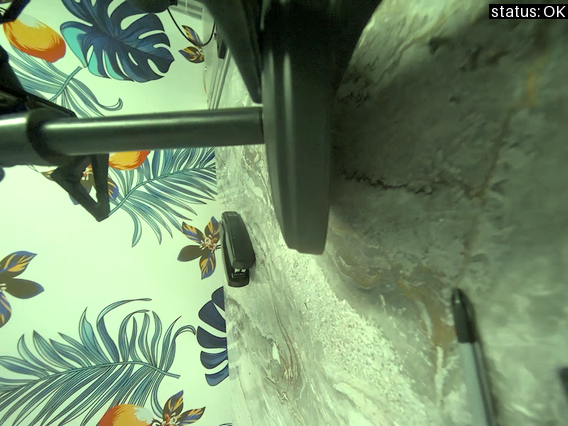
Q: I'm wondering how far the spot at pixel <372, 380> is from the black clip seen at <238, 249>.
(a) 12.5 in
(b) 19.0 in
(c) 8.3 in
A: (c) 8.3 in
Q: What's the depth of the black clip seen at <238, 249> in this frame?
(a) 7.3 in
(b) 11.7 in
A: (b) 11.7 in
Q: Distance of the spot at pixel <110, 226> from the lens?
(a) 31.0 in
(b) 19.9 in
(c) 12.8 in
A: (b) 19.9 in
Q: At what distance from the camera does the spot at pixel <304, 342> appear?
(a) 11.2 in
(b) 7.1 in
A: (b) 7.1 in
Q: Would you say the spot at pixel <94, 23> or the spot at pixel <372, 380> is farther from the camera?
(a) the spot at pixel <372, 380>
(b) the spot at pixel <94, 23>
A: (b) the spot at pixel <94, 23>
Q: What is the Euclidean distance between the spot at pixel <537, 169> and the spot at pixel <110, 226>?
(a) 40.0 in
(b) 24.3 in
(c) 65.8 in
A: (b) 24.3 in
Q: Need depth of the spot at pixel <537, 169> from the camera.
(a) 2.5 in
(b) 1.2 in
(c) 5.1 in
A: (a) 2.5 in
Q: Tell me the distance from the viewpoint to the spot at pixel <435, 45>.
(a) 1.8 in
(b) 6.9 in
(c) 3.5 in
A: (c) 3.5 in
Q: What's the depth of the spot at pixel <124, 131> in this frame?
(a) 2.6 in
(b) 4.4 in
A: (b) 4.4 in
